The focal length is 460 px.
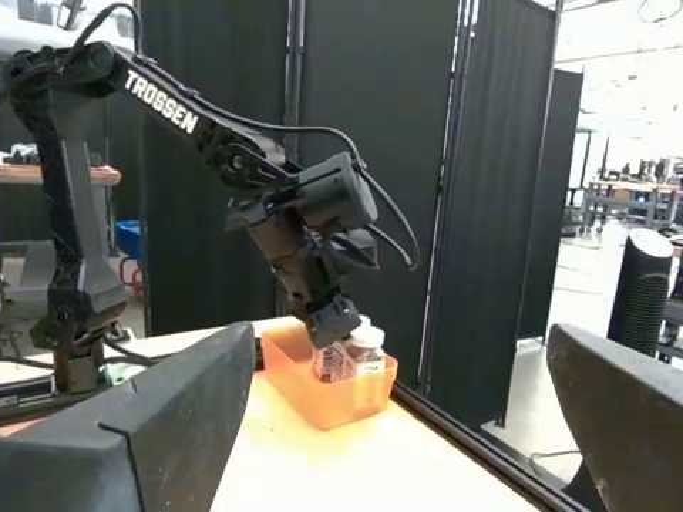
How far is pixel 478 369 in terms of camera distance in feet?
6.24

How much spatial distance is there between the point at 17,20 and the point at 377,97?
3.76 metres

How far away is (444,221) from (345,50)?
2.136ft

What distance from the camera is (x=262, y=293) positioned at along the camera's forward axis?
4.849 ft

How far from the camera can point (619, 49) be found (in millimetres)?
4609

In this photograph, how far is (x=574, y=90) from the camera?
8.679 feet

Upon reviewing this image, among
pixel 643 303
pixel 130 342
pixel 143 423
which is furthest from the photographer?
pixel 643 303

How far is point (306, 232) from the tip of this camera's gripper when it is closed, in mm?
382

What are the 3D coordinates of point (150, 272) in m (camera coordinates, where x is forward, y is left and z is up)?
(1.424, 0.586, -0.051)

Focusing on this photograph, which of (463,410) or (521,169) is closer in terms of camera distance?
(521,169)

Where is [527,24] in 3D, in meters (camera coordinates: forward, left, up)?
(1.626, -0.666, 0.829)

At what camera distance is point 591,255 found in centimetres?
452.3

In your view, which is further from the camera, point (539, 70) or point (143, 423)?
point (539, 70)

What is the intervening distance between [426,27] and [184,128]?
1176 mm

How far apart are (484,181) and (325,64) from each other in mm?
715

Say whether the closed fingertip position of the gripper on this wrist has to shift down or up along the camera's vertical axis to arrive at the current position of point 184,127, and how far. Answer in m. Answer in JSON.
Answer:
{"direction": "up", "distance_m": 0.150}

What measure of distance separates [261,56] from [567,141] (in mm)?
2108

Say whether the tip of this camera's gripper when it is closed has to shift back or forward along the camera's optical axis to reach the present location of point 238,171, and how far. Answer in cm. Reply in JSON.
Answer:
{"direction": "forward", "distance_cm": 35.5}

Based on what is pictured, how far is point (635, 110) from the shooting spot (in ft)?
15.22

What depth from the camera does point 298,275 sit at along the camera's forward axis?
0.50 metres

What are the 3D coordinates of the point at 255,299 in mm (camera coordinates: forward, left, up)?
(1481, 274, -139)

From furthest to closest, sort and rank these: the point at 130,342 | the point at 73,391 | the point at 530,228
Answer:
the point at 530,228, the point at 130,342, the point at 73,391

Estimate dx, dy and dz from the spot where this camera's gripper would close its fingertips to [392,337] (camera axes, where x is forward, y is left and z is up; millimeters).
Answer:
(1531, -167, -273)

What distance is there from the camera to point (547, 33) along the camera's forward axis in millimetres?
1698

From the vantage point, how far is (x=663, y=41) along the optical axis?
4.36 meters

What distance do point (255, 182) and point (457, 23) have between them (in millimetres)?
1279

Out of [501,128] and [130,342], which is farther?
[501,128]
